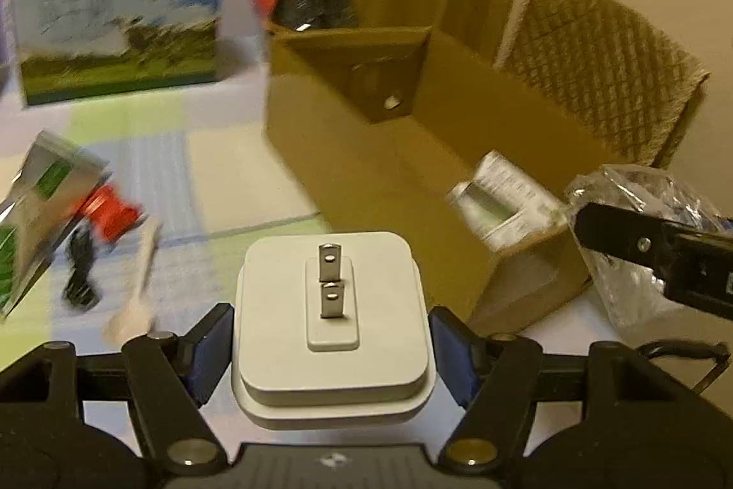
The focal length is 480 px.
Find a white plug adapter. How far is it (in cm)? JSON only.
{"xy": [333, 336], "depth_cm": 12.6}
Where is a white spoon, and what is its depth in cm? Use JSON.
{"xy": [134, 319], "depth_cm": 33.8}
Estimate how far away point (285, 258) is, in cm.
14.9
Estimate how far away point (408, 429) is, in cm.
29.3
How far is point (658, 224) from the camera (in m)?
0.136
